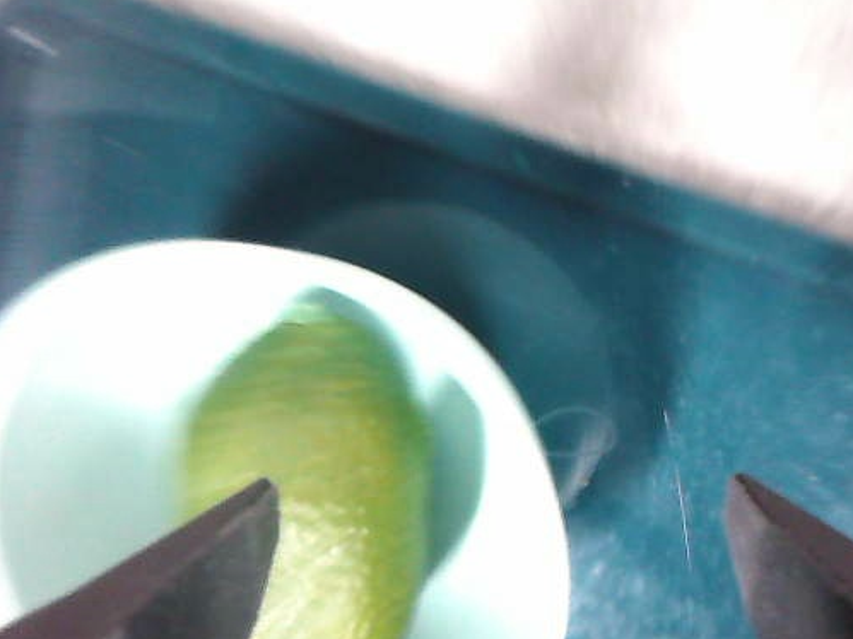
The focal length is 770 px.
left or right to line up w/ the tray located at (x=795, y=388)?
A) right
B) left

A) right

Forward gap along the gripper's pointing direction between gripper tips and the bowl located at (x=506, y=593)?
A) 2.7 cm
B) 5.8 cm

A) 2.7 cm

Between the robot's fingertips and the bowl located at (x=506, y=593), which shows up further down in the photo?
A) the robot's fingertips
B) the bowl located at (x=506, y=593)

B) the bowl located at (x=506, y=593)

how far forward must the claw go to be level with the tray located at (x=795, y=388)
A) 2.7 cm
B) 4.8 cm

B) 4.8 cm

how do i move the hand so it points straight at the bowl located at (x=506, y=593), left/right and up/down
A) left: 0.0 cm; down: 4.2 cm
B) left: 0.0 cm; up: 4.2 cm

A) left: 0.0 cm; down: 4.2 cm

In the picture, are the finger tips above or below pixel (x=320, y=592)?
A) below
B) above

B) above

